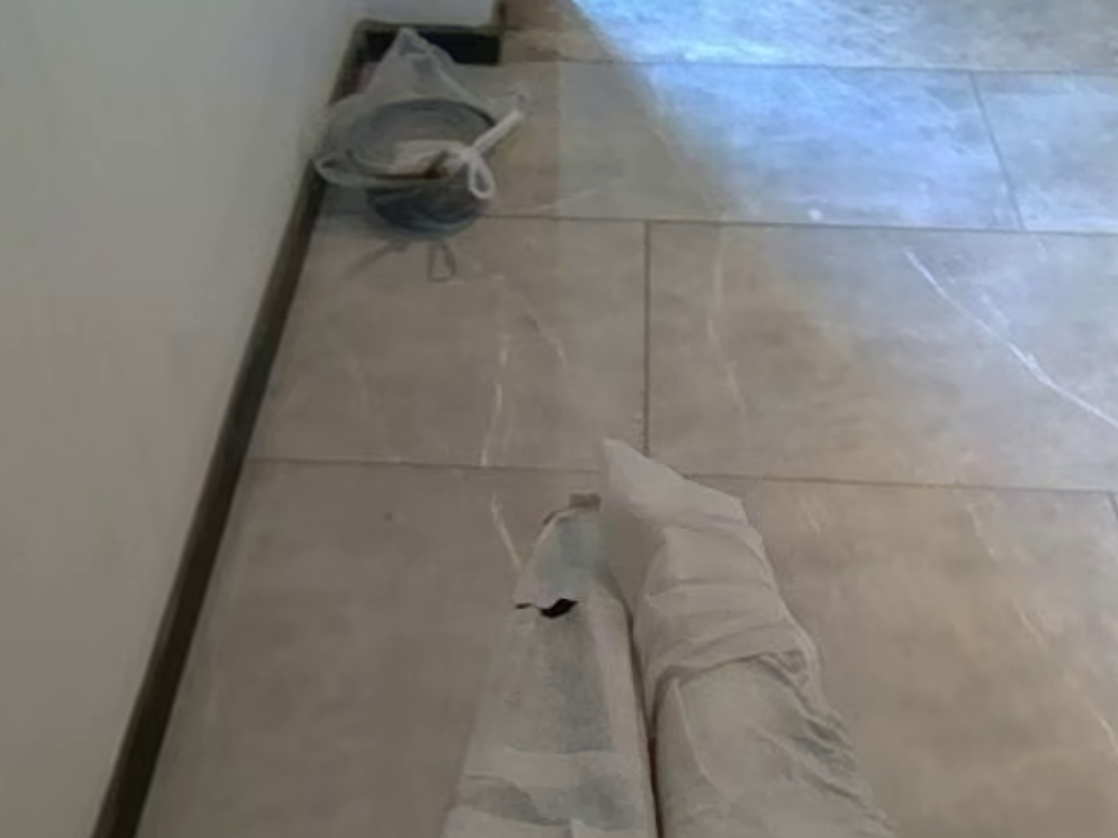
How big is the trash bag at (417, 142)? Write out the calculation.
True size ~ 16.4 cm
Edges: (372, 207), (460, 83)
Size in pixels = sqrt((460 - 372)**2 + (207 - 83)**2) = 152 px
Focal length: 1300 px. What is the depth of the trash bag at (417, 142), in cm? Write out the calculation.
Distance from the camera = focal length * true size / size in pixels = 1300 * 16.4 / 152 = 140.3 cm
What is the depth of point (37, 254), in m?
0.748
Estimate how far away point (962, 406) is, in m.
1.203
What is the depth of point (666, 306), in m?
1.313
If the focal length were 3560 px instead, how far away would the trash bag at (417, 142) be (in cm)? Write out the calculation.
Distance from the camera = focal length * true size / size in pixels = 3560 * 16.4 / 152 = 384.1 cm
